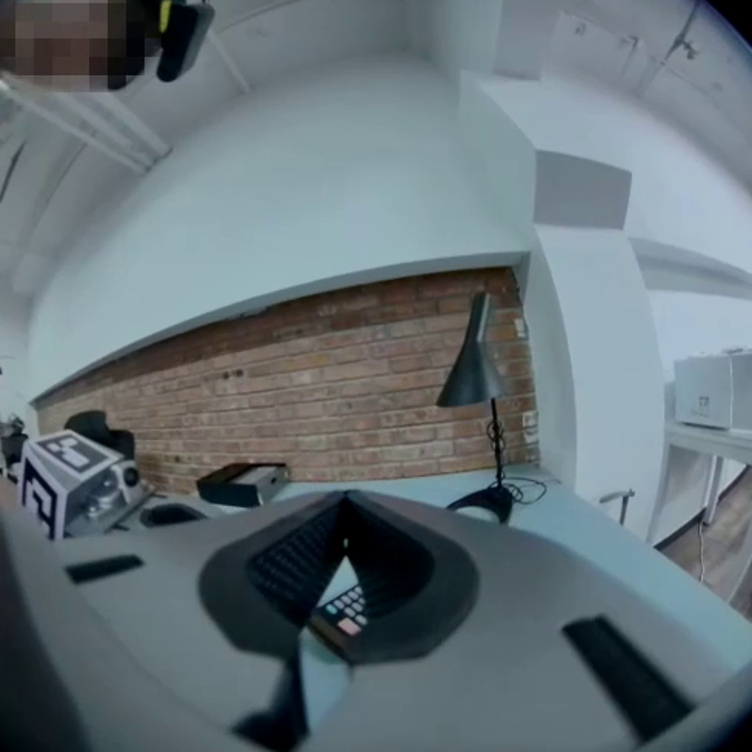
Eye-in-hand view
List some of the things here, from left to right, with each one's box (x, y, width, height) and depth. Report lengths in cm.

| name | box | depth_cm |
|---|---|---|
| black box | [197, 463, 92, 44] | 62.6 |
| black desk lamp | [437, 292, 77, 232] | 42.0 |

